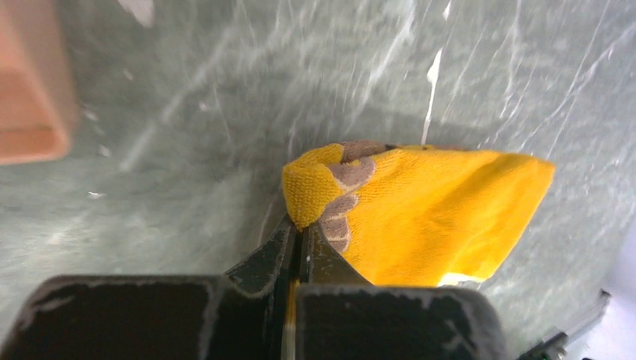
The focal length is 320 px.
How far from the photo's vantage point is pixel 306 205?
133 millimetres

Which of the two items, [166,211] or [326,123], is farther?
[326,123]

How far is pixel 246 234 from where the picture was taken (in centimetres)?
19.0

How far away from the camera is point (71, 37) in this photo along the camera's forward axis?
12.2cm

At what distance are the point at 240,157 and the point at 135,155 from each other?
0.162 feet

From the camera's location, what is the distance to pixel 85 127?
134 millimetres

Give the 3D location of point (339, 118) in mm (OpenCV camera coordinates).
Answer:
(13, -39, 195)

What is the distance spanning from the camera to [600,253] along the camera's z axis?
0.560 meters

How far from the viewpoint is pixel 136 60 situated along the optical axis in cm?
13.5

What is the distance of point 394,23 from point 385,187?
0.098 m

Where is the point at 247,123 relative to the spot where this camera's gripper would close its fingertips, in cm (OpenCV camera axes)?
(-3.0, -4.8, 1.9)

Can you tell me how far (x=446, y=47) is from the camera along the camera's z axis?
22.0 cm

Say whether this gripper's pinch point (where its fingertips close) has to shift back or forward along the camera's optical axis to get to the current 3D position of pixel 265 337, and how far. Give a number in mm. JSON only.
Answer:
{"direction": "back", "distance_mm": 94}

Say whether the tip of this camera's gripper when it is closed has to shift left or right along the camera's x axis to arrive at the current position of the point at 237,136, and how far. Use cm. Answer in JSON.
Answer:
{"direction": "left", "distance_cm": 3.5}

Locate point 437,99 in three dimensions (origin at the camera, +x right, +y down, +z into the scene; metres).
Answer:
(0.087, -0.059, 0.232)

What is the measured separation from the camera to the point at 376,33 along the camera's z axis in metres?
0.188

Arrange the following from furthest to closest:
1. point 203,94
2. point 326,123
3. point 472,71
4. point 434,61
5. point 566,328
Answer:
point 566,328 > point 472,71 > point 434,61 > point 326,123 > point 203,94

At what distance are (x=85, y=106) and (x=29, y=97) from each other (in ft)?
0.057

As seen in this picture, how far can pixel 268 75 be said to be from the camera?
0.542 feet

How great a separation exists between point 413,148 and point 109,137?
0.174 m

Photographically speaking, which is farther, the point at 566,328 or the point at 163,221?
the point at 566,328

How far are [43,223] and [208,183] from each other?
0.231ft

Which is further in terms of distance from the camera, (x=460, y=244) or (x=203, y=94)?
(x=460, y=244)

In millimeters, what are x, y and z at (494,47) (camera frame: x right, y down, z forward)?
(135, -102, 244)

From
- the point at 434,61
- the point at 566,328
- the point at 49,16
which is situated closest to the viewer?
the point at 49,16

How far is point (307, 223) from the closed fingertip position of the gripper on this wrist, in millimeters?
23

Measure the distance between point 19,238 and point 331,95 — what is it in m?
0.162
